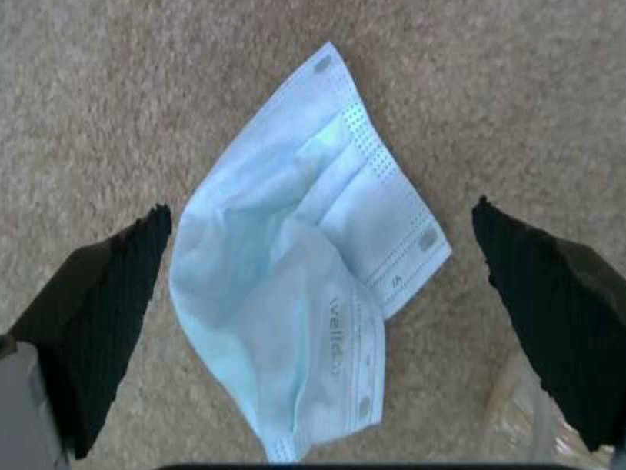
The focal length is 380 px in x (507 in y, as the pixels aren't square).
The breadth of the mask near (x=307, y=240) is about 4.0 inches.
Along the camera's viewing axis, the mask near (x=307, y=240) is 6.1 inches out.
